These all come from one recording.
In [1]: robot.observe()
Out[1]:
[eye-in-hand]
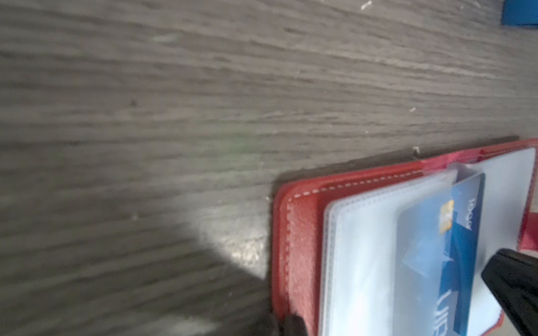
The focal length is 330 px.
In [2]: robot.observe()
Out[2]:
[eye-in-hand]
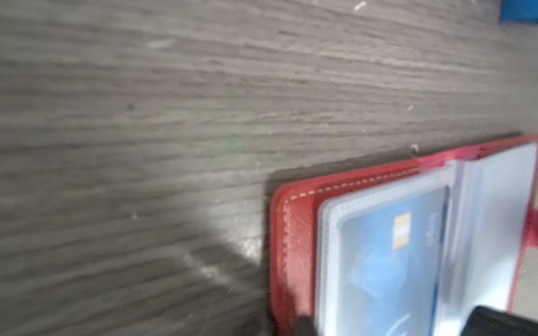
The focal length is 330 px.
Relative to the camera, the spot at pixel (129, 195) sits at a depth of 2.8 inches.
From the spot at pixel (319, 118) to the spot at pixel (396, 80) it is 1.2 inches.
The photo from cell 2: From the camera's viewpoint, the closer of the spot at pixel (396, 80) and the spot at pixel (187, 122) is the spot at pixel (187, 122).
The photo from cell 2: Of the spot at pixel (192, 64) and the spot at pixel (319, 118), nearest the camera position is the spot at pixel (192, 64).
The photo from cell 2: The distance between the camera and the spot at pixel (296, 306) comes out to 3.8 inches.
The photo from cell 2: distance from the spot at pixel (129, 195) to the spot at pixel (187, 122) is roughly 0.7 inches
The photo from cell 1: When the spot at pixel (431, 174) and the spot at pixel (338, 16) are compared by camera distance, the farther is the spot at pixel (431, 174).
